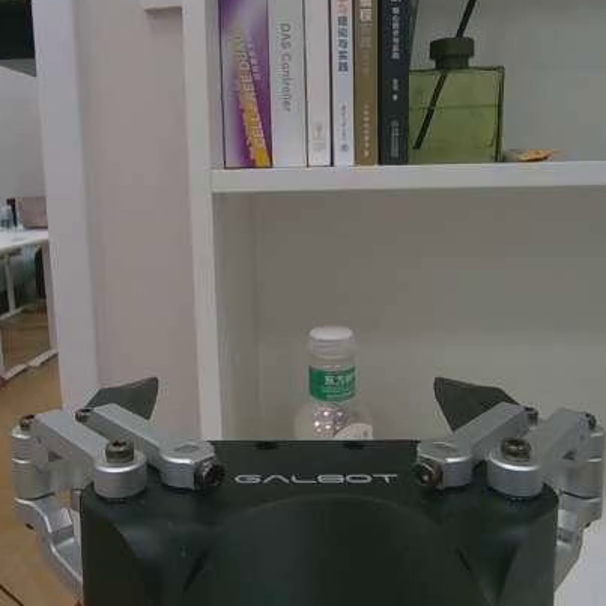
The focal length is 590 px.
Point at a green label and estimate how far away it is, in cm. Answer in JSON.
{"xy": [333, 387], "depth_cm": 50.2}
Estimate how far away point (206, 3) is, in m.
0.460
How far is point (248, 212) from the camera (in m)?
0.689
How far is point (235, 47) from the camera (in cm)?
51.1
